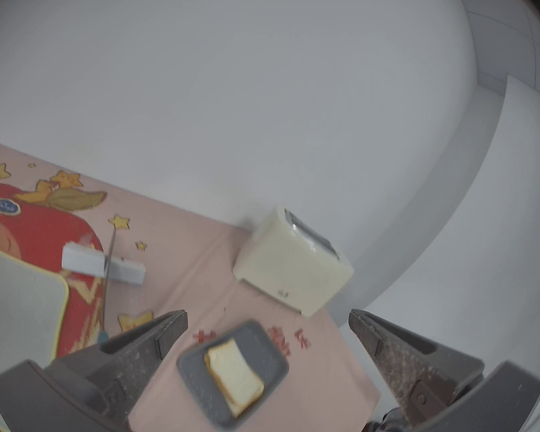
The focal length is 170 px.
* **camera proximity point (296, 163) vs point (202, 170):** Point (202, 170).
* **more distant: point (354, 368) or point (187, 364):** Point (354, 368).
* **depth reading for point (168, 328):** 6.9 cm.
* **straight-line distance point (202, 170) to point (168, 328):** 37.9 cm.
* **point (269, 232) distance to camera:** 32.5 cm.
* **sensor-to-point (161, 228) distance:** 32.3 cm.
